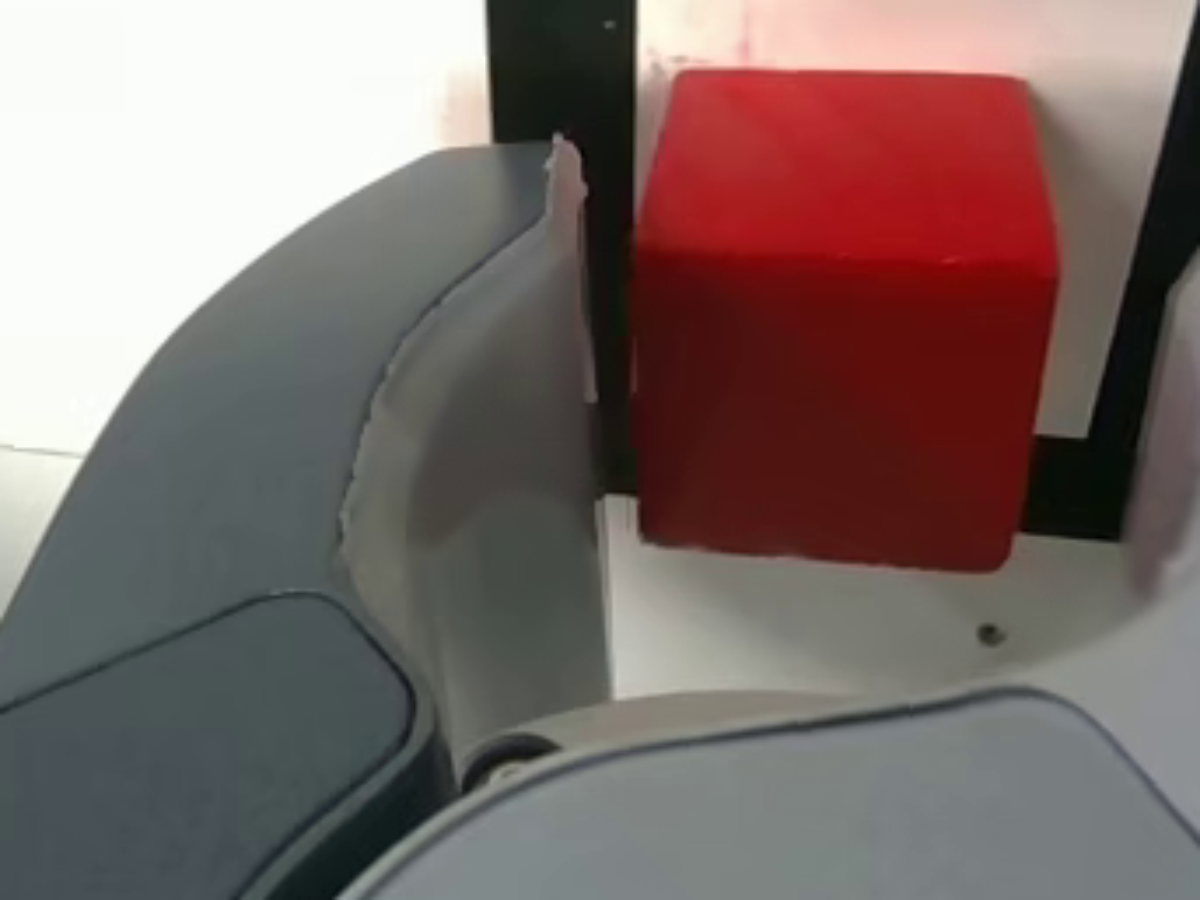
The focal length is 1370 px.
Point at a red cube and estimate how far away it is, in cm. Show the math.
Pixel: (841, 225)
Opposite edges: (636, 313), (1049, 325)
Apparent size = √((1049 - 636)² + (325 - 313)²) = 413 px
True size ≈ 3.8 cm
Depth = focal length · true size / apparent size = 1370 · 3.8 / 413 = 12.6 cm
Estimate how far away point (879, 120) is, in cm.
14.7
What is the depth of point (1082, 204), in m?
0.163
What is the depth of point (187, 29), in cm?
17.0
